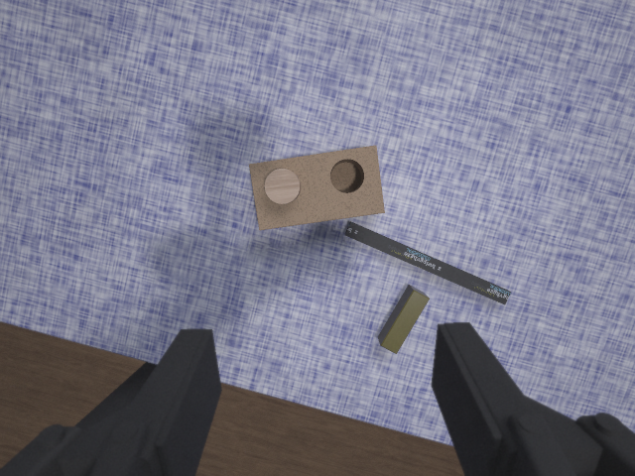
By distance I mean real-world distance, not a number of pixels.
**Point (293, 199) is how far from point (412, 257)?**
about 11 centimeters

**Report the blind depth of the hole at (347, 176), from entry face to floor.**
about 3 centimeters

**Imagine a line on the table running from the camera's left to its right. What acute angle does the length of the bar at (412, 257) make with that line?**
about 23 degrees

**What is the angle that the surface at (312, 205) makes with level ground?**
about 0 degrees

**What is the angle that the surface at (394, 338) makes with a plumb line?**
about 90 degrees

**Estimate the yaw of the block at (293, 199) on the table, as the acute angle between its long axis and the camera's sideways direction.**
about 8 degrees

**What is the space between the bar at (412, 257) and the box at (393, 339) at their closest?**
about 2 centimeters

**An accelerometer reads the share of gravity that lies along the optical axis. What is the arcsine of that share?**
about 83 degrees

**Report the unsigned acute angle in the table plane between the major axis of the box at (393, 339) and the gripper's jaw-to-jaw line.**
about 60 degrees

